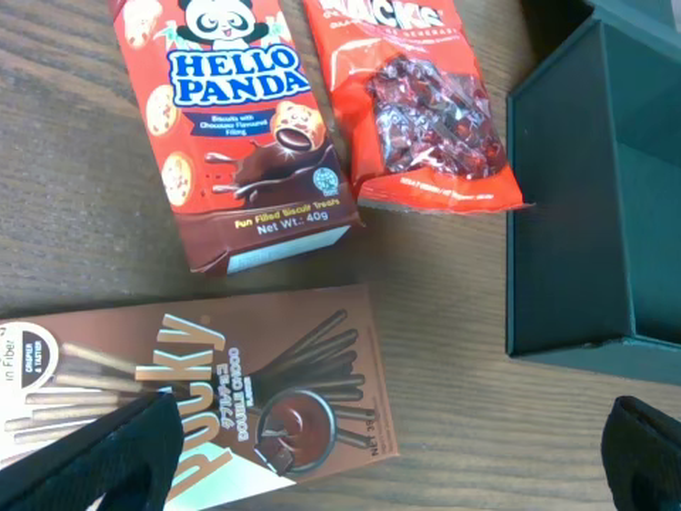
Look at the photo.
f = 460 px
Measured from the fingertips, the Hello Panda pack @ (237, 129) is 5.7 inches away.
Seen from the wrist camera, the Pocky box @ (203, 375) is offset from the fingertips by 2.8 inches left.
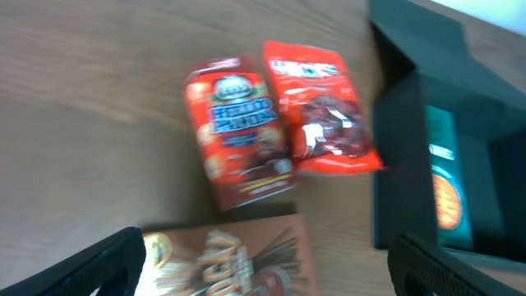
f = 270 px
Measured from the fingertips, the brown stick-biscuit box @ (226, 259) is 5.5 inches away.
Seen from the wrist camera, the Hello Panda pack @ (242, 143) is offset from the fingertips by 0.8 inches left.
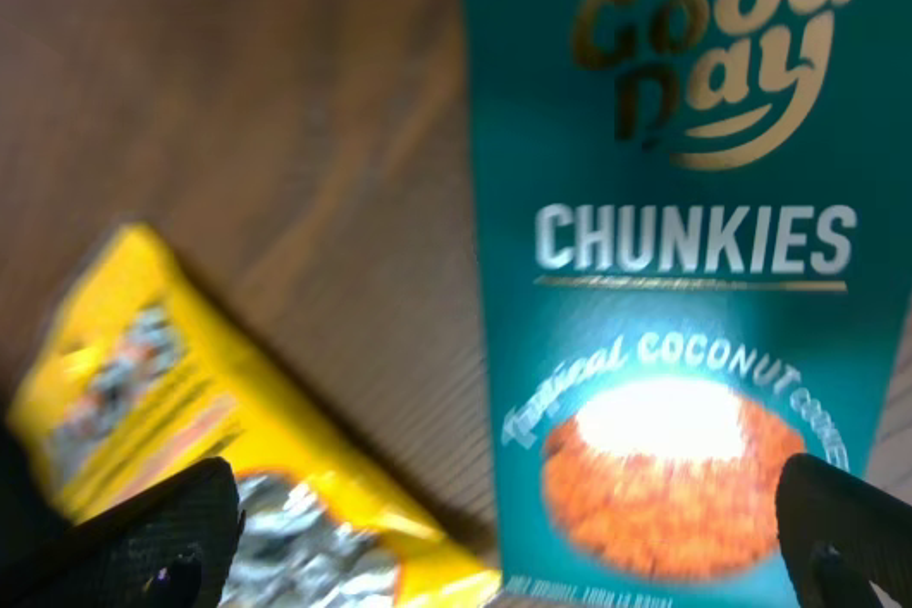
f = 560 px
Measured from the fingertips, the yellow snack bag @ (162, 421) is 5.1 inches away.
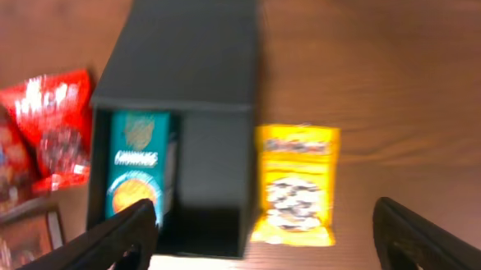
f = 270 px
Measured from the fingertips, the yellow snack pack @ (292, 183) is 11.3 inches away.
